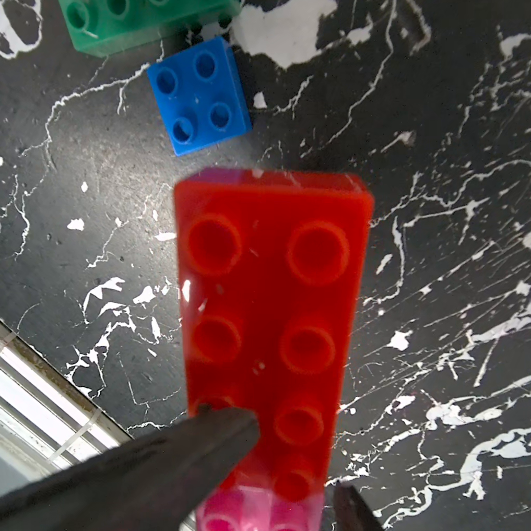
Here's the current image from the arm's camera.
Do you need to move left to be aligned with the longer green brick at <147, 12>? yes
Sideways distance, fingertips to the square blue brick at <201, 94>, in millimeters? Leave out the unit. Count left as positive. +24
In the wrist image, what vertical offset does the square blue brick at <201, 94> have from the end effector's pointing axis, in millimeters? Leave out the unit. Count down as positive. -95
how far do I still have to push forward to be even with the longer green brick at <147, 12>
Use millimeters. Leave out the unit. 95
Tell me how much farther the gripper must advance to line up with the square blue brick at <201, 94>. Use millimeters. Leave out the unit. 94
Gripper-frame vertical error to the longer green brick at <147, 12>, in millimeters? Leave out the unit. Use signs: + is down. -119
